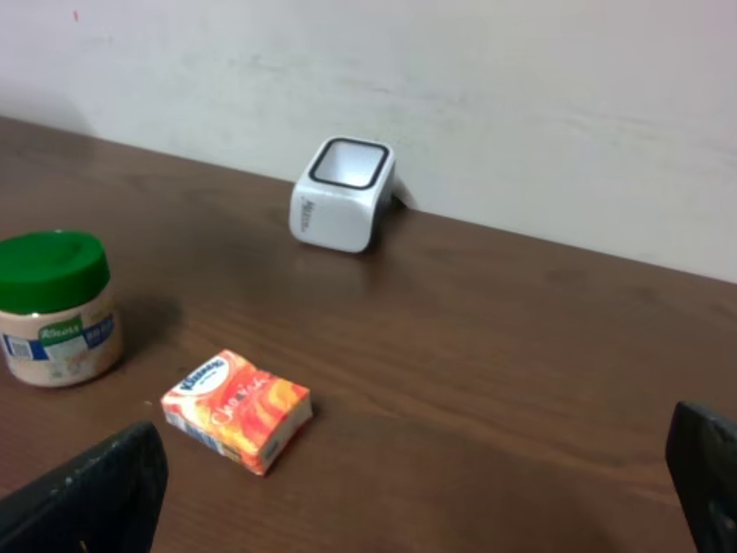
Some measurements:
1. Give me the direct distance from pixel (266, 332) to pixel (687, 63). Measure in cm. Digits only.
46.7
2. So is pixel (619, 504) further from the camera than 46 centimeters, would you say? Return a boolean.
false
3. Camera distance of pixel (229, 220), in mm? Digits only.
566
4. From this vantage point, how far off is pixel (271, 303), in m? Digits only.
0.432
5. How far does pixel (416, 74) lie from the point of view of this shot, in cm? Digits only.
56.1
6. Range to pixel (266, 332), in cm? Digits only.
39.8
